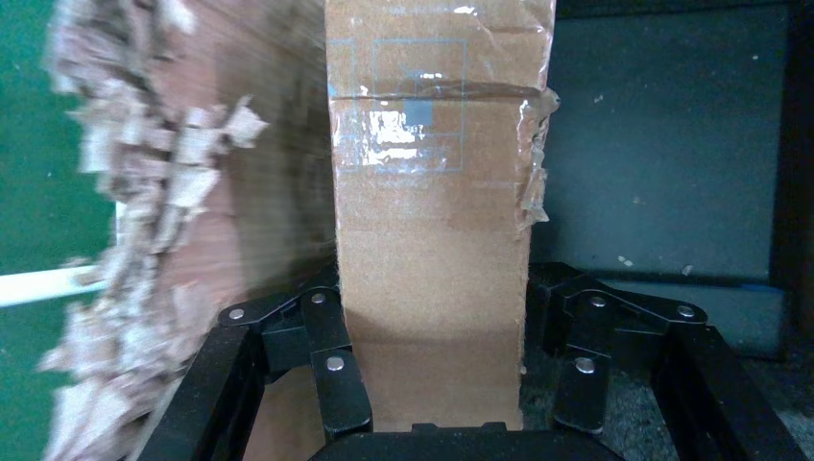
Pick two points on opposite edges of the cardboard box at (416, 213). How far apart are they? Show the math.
True size ≈ 5.2 cm
Opposite edges: (336, 215), (528, 212)
Apparent size = √((528 − 336)² + (215 − 212)²) = 192 px
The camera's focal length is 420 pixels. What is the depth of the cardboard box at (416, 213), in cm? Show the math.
Distance = focal length × true size / apparent size = 420 × 5.2 / 192 = 11.4 cm
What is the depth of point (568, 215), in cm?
24.8
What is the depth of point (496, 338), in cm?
11.8
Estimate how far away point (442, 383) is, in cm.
12.2
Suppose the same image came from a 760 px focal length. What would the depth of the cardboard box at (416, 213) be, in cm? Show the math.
Distance = focal length × true size / apparent size = 760 × 5.2 / 192 = 20.6 cm
